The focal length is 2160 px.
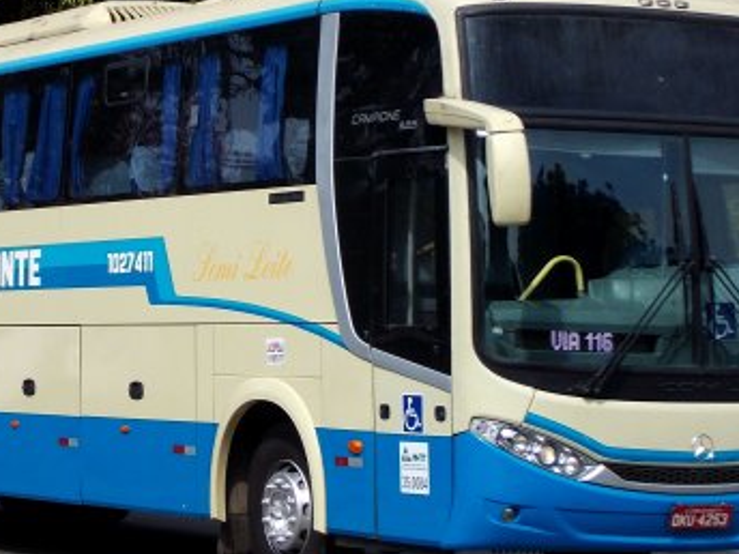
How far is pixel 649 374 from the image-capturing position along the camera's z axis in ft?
37.9

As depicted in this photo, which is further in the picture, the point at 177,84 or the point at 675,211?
the point at 177,84

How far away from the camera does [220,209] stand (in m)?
13.6

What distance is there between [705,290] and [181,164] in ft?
12.8

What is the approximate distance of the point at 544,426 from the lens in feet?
37.2

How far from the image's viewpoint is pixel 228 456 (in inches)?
538

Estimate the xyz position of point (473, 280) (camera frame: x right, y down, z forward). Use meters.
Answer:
(0.55, 0.02, 11.45)

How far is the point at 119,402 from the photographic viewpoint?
14735mm

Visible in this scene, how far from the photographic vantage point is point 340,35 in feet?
41.6

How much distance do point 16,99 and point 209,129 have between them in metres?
2.82

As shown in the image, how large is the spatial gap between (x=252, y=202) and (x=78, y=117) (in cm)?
240

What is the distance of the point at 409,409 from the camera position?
11944mm

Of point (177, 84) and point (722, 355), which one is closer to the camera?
point (722, 355)

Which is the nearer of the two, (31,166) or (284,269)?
(284,269)

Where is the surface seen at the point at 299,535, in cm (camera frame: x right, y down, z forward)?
(-42, 155, 1293)

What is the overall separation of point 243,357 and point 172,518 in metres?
7.02

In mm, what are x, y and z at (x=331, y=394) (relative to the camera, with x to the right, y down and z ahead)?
(-220, 683, 12612)

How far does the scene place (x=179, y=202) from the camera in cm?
1401

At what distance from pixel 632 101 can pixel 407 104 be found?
1252 millimetres

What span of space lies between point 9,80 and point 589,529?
670 centimetres

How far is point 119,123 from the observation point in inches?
581
